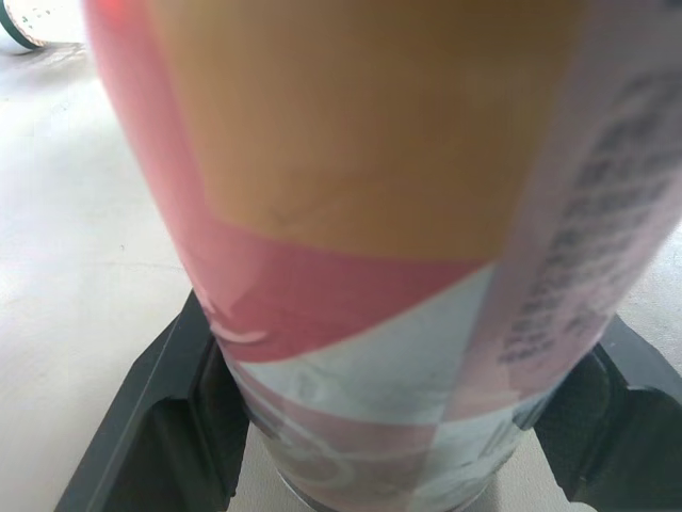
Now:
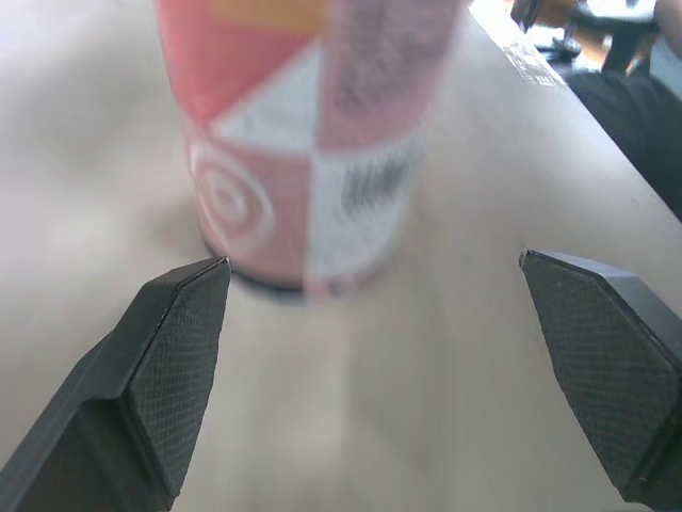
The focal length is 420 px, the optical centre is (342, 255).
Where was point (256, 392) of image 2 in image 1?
out of view
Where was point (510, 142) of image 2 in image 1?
out of view
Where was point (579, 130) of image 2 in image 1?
out of view
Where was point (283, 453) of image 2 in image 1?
out of view
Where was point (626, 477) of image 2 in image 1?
on the gripper
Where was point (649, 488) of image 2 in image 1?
on the gripper
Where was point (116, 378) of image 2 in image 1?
on the gripper
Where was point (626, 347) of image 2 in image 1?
on the gripper
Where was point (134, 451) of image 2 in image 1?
on the gripper
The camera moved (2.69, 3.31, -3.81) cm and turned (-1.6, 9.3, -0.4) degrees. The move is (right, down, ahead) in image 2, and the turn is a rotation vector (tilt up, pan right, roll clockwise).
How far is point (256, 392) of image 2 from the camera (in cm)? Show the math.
Same point in image 1: out of view, so can't triangulate
Estimated depth ≈ 10.5 cm
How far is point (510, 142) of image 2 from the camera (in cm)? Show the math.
Same point in image 1: out of view, so can't triangulate
Estimated depth ≈ 19.5 cm
